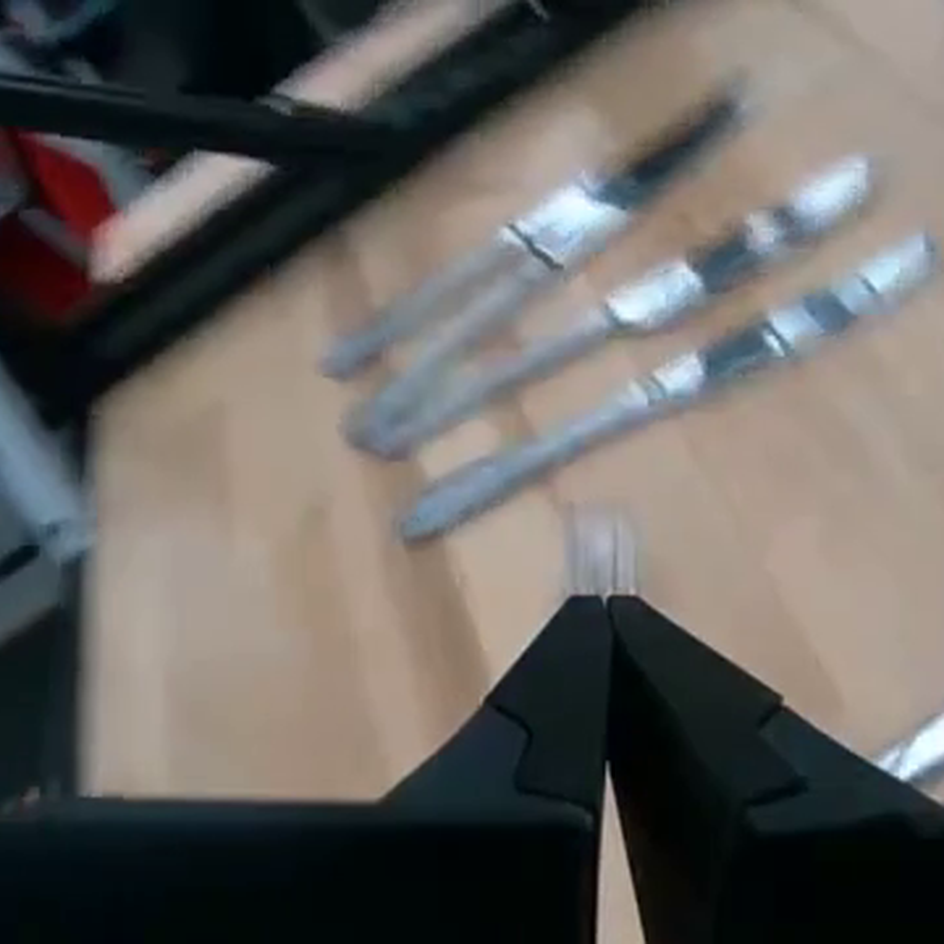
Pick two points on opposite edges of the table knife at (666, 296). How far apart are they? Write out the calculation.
True span ~ 21.7 cm
Opposite edges: (388, 455), (871, 179)
Span in pixels = sqrt((871 - 388)**2 + (455 - 179)**2) = 556 px
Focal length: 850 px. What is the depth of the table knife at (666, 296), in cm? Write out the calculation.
Distance from the camera = focal length * true span / span in pixels = 850 * 21.7 / 556 = 33.2 cm
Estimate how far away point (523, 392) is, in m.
0.345
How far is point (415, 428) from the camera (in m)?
0.361
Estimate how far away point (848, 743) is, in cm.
22.1
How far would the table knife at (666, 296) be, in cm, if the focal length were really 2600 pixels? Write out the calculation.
Distance from the camera = focal length * true span / span in pixels = 2600 * 21.7 / 556 = 101.5 cm
